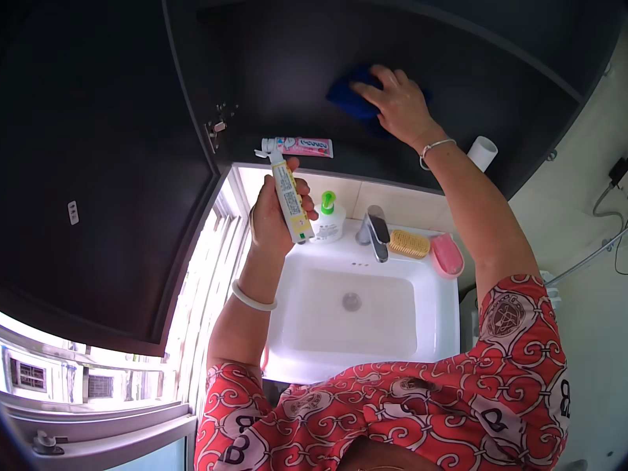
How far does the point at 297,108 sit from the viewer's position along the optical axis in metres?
0.425

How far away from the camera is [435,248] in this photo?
2.109 feet

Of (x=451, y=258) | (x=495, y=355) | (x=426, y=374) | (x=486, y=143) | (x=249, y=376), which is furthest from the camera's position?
(x=451, y=258)

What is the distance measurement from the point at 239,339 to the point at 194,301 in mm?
424

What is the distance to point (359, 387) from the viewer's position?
297 millimetres

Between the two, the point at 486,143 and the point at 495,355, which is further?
the point at 486,143

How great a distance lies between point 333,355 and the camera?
0.585m

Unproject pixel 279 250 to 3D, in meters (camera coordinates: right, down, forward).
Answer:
(-0.049, 0.022, 0.341)

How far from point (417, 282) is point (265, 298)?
52.6cm

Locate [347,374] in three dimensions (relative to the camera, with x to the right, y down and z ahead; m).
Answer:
(0.069, 0.304, 0.465)

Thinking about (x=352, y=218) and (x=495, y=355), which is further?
(x=352, y=218)

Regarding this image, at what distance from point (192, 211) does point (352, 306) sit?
53.6cm

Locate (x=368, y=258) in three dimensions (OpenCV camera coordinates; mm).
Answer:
(160, 67, 698)

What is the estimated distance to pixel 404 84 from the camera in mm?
288

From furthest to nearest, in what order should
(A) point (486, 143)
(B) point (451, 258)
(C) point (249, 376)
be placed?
(B) point (451, 258) > (A) point (486, 143) > (C) point (249, 376)

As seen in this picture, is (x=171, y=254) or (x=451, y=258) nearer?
(x=171, y=254)

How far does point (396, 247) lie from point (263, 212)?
44.7 cm

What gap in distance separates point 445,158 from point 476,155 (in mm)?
153

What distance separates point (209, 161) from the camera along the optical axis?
0.369 m

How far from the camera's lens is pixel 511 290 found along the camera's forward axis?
0.644 feet

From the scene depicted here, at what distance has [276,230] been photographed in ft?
1.079

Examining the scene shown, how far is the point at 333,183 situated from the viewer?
627mm

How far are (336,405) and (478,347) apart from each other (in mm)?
191
